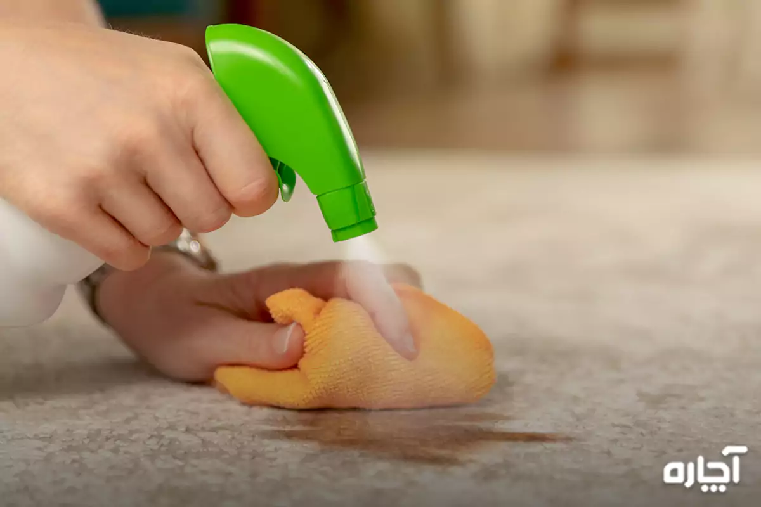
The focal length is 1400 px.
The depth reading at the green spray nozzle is 568 millimetres.
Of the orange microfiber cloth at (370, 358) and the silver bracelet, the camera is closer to the orange microfiber cloth.
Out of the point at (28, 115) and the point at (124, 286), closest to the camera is the point at (28, 115).
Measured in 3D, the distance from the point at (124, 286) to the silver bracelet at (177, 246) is 39 millimetres.
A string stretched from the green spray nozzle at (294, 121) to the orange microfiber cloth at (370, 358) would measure 116 millimetres.
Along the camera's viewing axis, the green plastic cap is 580 millimetres out.
